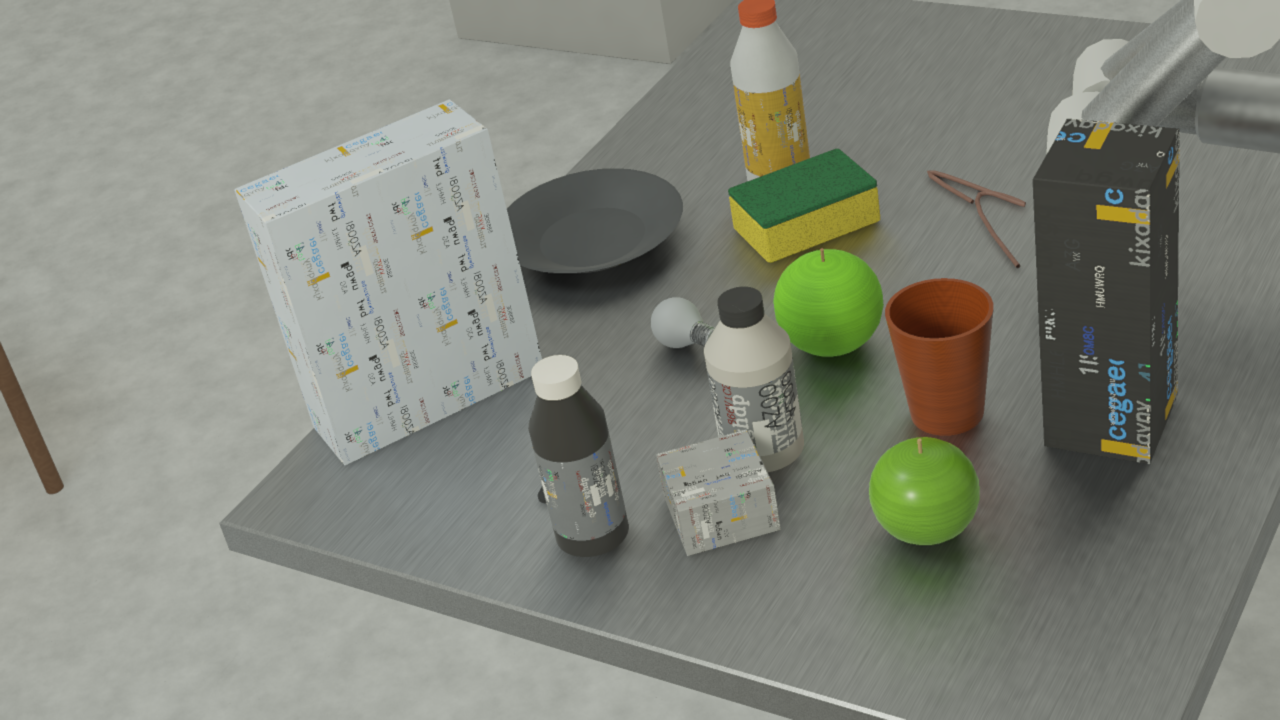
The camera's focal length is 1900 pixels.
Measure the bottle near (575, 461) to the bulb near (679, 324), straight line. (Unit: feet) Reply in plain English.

Measured point to point, the bottle near (575, 461) and the bulb near (679, 324) are 0.7ft apart.

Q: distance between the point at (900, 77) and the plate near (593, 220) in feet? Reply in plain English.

The distance of the point at (900, 77) from the plate near (593, 220) is about 1.1ft.

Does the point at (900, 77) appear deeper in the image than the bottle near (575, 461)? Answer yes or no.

Yes.

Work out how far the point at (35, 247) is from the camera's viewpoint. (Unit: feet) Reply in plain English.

From the lens, the point at (35, 247) is about 11.5ft away.

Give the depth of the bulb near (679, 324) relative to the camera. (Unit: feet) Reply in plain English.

Relative to the camera, the bulb near (679, 324) sits at a depth of 4.6ft.

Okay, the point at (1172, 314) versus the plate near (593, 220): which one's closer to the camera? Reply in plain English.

Between the point at (1172, 314) and the plate near (593, 220), the one closer to the camera is the point at (1172, 314).

